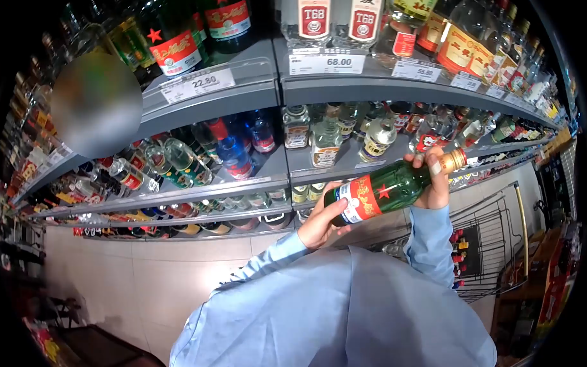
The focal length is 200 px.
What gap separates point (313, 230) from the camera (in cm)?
32.1

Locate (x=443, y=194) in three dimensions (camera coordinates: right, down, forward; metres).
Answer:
(0.214, 0.016, 0.221)

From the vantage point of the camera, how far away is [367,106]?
48.0cm

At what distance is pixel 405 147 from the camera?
588 mm

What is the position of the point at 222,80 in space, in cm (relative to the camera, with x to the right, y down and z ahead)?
(-9.2, -13.3, 21.8)

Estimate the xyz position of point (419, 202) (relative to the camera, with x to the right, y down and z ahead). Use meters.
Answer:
(0.200, 0.032, 0.267)

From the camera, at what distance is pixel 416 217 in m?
0.272

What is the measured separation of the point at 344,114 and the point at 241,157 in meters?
0.283

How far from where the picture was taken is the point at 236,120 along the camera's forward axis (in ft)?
1.500

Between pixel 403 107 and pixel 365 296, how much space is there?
19.77 inches

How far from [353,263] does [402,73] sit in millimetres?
290

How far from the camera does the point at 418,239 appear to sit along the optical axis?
11.07 inches

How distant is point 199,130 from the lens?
43.3 centimetres

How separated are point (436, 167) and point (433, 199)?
49 mm

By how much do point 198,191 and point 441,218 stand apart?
633 mm

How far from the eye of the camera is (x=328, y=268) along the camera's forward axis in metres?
0.243

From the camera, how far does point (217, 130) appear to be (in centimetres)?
35.7

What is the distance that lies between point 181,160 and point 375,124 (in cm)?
53.2
